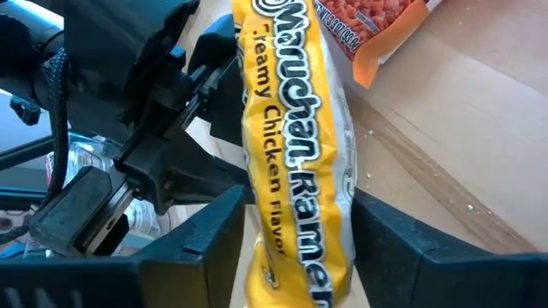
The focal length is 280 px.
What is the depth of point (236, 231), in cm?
8.7
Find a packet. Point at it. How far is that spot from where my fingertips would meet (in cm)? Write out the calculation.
Where the fingertips would meet: at (299, 201), depth ~ 10.9 cm
Packet: at (296, 145), depth ~ 8.3 cm
Ahead = object depth - fingertip depth = 8.3 - 10.9 = -2.6 cm
Right of the fingertips ~ -0.3 cm
Down from the fingertips ~ -2.1 cm
Straight-line distance = sqrt(ahead**2 + right**2 + down**2) = sqrt((-2.6)**2 + (-0.3)**2 + (-2.1)**2) = 3.4 cm
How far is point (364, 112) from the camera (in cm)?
16.5
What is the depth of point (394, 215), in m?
0.079
